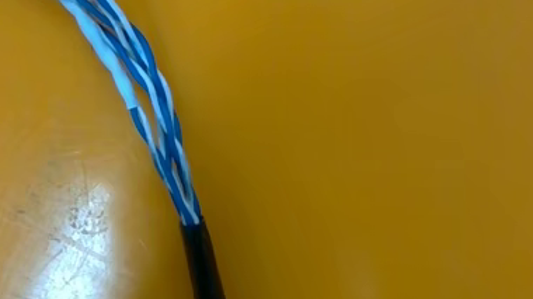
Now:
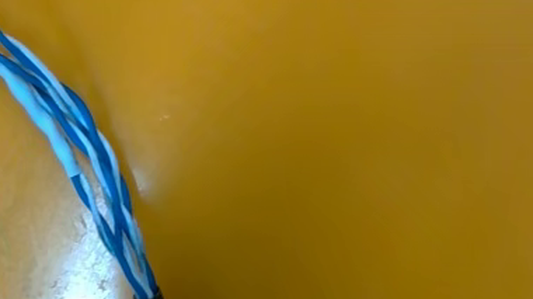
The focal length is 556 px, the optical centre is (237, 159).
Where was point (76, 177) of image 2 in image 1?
[134, 109]
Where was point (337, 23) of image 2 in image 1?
out of view
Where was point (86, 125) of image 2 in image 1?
[146, 61]
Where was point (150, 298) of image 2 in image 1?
[196, 224]
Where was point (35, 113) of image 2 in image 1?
[101, 48]
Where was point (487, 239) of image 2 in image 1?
[494, 174]
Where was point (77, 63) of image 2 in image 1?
[139, 6]
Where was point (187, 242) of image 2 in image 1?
[230, 174]
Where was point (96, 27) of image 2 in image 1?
out of view
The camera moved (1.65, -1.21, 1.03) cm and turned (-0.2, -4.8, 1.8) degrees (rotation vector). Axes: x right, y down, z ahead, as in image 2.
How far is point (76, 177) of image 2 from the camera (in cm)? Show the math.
Same point in image 1: (134, 109)
Lens distortion: small
Without the rotation = (134, 109) rotated by (0.2, 4.8, -1.8) degrees = (180, 110)
Disparity in x = 180 - 76 = 104 px
Pixels from centre = 180 - 237 = -57 px
Depth = (focal length · move right - pixels from centre · move ahead) / disparity = (556 · 1.65 - (-57) · 1.03) / 104 = (917.4 - (-58.71)) / 104 = 976.11 / 104 = 9.4 cm
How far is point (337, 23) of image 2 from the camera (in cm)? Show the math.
Same point in image 1: out of view, so can't triangulate
Depth ≈ 8.5 cm
